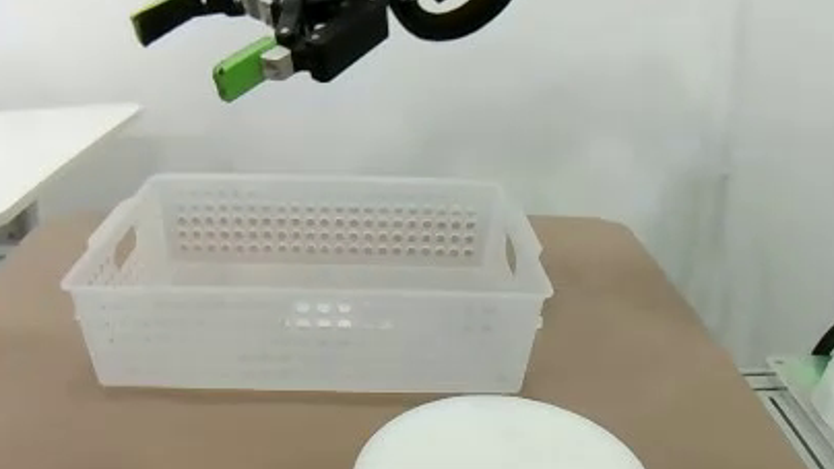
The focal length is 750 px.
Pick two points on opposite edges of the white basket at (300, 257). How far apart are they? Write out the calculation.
True span ≈ 29.2 cm
Edges: (67, 278), (550, 288)
Apparent span = √((550 − 67)² + (288 − 278)²) = 483 px
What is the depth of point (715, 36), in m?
1.28
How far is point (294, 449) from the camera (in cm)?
40.1
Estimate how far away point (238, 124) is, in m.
1.34
